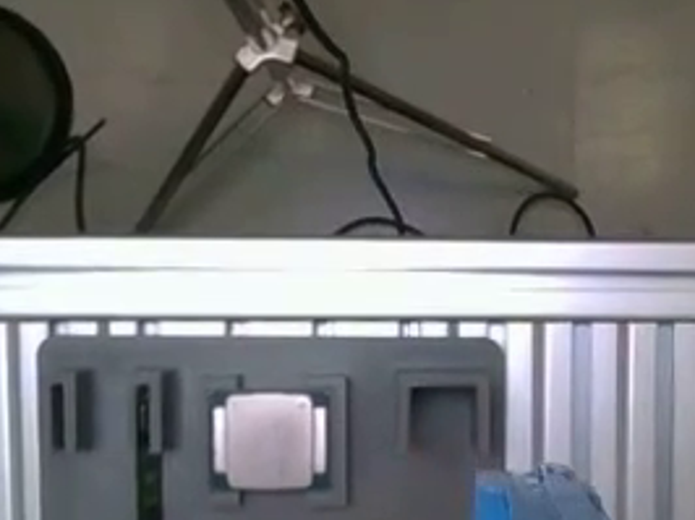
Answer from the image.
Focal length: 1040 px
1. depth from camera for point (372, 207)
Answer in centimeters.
129.0 centimeters.
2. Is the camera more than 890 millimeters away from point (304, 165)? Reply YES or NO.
YES.
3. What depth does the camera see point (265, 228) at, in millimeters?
1288 millimeters.
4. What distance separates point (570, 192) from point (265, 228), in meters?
0.379 meters.
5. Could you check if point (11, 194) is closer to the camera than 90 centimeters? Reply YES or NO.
NO.
